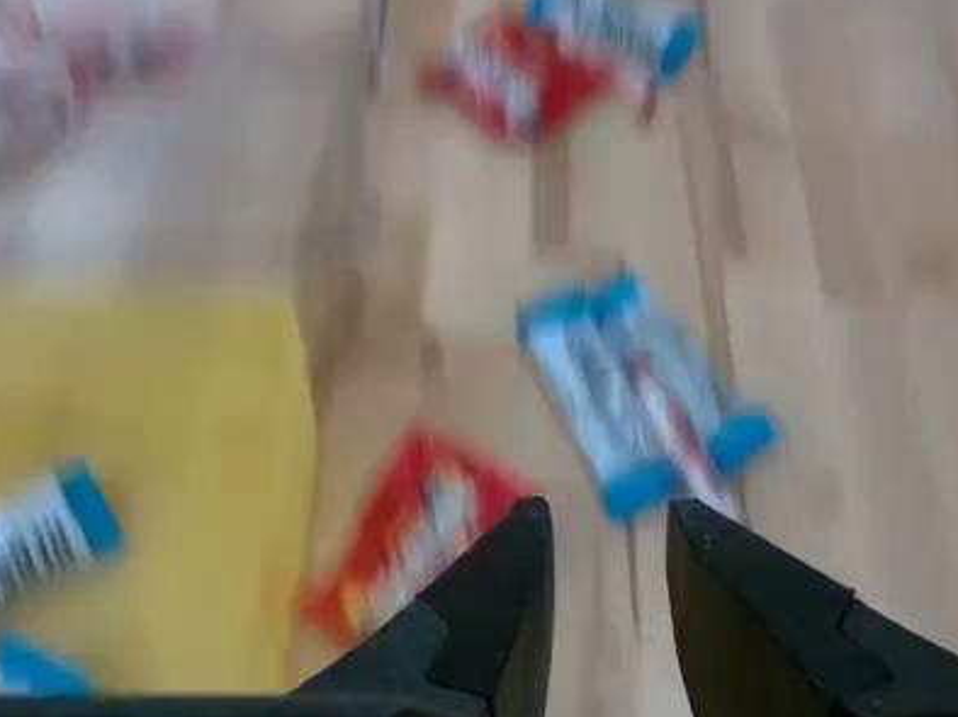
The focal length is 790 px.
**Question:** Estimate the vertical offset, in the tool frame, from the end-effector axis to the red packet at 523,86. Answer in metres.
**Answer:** The TCP, moving up or down in the gripper frame to center on the red packet at 523,86, needs to go 0.07 m up.

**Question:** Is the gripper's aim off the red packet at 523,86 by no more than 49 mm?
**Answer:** No

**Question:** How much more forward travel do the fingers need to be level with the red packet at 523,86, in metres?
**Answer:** Ignoring sideways offset, the red packet at 523,86 is ahead of the fingertips along the approach axis by 0.32 m.

